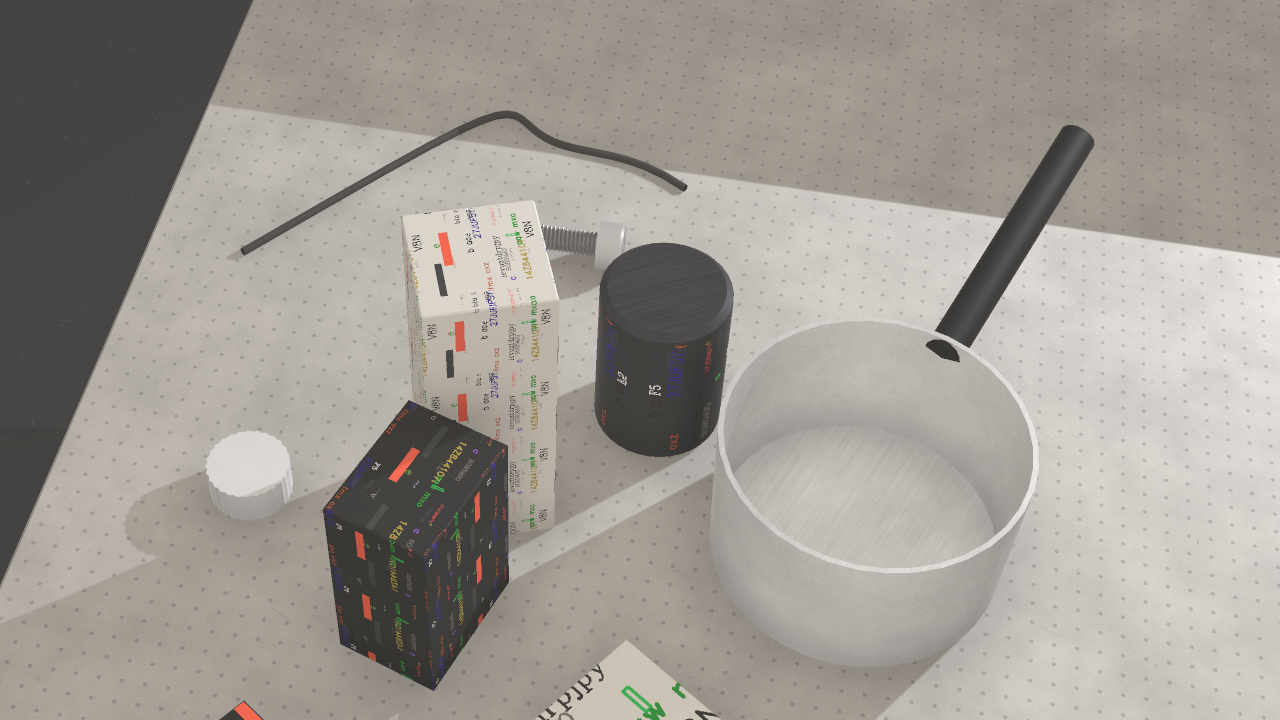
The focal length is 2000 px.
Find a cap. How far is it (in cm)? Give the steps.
Pixel: (249, 475)
Edges: (243, 432), (255, 518)
Apparent size = √((255 − 243)² + (518 − 432)²) = 87 px
Physical size ≈ 5.0 cm
Depth = focal length × physical size / apparent size = 2000 × 5.0 / 87 = 114.9 cm
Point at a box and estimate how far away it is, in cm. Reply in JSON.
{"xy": [419, 543], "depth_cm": 96.1}
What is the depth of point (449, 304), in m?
0.968
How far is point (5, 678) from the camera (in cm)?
104.6
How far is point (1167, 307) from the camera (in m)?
1.252
